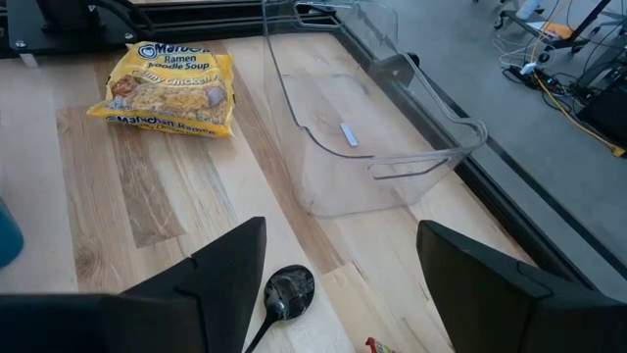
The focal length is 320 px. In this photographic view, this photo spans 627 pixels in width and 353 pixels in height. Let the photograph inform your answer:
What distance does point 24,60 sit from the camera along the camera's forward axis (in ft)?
1.16

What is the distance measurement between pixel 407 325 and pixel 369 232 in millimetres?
90

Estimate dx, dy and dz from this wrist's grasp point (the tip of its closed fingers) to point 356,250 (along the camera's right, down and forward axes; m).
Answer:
(0.030, 0.051, 0.199)

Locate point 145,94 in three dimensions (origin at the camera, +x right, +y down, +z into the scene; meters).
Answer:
(-0.171, -0.085, 0.320)

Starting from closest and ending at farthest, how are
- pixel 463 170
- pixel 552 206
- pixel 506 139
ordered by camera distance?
pixel 463 170 < pixel 552 206 < pixel 506 139

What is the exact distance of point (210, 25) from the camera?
18.17 inches

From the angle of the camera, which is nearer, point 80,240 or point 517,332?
point 517,332

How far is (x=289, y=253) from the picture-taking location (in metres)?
0.29

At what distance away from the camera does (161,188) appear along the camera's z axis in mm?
305

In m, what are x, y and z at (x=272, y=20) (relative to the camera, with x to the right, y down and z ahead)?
(-0.052, -0.202, 0.404)

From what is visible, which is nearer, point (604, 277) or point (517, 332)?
point (517, 332)

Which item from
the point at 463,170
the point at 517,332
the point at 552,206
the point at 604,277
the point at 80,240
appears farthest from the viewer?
the point at 552,206

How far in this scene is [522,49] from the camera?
291.1 cm

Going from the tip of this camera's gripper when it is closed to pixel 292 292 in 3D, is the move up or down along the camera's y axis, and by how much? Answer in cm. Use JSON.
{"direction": "down", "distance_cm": 7.6}

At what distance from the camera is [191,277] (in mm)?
64

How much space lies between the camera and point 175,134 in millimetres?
348

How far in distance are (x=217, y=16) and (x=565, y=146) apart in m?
2.44

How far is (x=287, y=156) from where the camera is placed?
1.138 ft

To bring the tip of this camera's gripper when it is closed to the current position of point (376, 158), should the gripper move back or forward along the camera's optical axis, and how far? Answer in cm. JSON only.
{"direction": "forward", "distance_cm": 13.5}

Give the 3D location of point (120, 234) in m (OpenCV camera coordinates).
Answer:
(-0.167, 0.049, 0.271)

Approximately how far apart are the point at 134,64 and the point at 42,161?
0.439ft

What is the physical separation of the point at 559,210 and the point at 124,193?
2.08 meters

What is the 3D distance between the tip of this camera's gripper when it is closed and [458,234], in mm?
36

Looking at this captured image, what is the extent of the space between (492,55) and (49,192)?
322.9 centimetres

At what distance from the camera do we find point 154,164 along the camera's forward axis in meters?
0.32

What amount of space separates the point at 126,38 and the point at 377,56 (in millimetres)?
343

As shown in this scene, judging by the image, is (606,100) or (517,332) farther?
(606,100)
